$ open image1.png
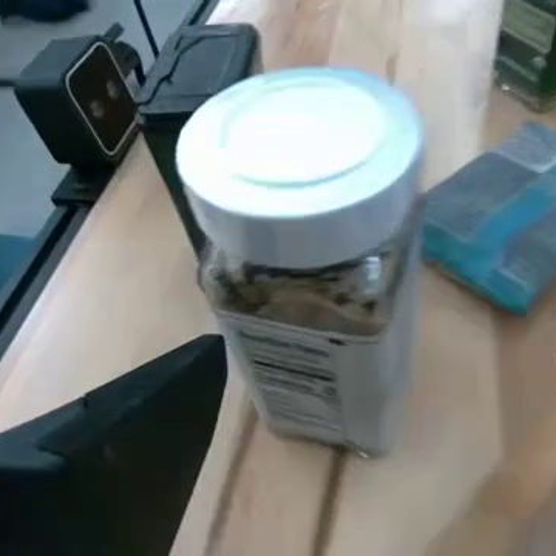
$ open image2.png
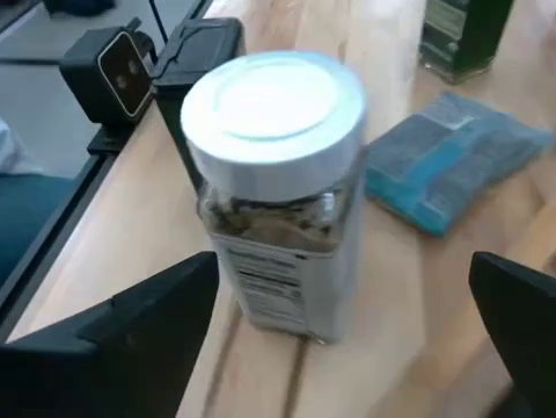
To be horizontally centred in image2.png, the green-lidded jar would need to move left.
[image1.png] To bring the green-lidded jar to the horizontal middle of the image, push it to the left.
